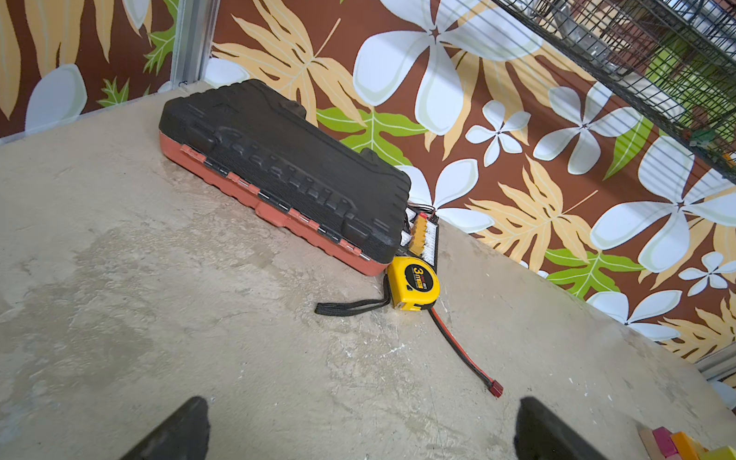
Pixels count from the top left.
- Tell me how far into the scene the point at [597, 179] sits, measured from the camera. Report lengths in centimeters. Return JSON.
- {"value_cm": 54.4}
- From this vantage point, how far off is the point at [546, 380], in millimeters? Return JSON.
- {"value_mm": 379}
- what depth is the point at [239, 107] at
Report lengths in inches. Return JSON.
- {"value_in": 14.0}
